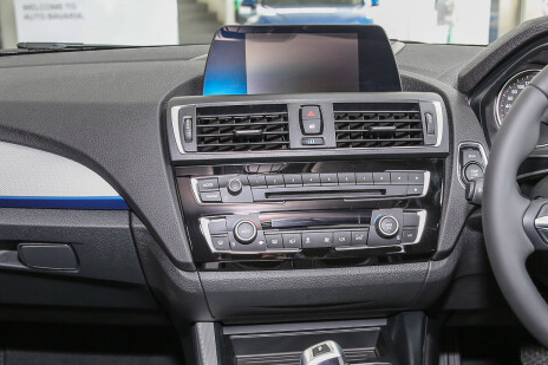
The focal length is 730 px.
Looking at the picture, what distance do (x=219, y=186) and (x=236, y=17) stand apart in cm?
763

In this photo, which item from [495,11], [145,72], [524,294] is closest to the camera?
[524,294]

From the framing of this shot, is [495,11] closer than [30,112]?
No

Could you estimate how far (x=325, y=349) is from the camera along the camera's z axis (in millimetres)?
1388

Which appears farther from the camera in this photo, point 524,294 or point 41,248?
point 41,248

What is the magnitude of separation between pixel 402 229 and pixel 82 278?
2.50 ft

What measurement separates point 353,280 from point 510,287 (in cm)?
52

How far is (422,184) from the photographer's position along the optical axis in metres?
1.59

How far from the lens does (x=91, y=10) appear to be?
521 centimetres

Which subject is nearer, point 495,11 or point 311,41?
point 311,41

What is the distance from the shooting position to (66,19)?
537 centimetres

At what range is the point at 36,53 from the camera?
2233 mm

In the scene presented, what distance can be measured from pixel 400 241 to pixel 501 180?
44cm

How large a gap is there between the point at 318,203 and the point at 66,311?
781mm

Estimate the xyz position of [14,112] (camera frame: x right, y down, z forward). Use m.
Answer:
(-0.57, -0.15, 1.68)

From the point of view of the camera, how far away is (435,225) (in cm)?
162

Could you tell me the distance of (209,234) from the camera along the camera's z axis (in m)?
1.56

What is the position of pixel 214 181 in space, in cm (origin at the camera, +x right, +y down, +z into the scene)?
(-12, 0, 155)

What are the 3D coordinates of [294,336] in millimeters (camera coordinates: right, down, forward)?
(51, 380, 1788)

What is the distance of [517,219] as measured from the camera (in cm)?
119

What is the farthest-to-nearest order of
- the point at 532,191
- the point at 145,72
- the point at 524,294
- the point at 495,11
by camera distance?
the point at 495,11
the point at 145,72
the point at 532,191
the point at 524,294

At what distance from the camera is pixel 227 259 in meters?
1.59

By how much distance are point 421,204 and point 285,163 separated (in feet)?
1.04
